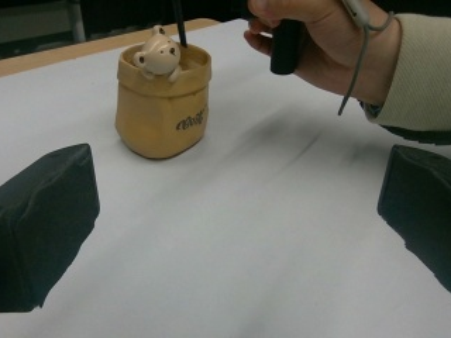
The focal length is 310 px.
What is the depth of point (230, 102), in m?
0.37
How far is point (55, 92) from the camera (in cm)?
34.3
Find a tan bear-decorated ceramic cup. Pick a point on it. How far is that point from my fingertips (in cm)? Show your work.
Where the fingertips would meet: pixel (244, 174), depth ≈ 11.2 cm
Tan bear-decorated ceramic cup: pixel (162, 99), depth ≈ 23.5 cm
Ahead = object depth - fingertip depth = 23.5 - 11.2 = 12.3 cm
Right of the fingertips ≈ -5.2 cm
Down from the fingertips ≈ -5.6 cm
Distance = sqrt(ahead^2 + right^2 + down^2) = sqrt(12.3^2 + (-5.2)^2 + (-5.6)^2) = 14.5 cm
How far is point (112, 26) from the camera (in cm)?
184.2
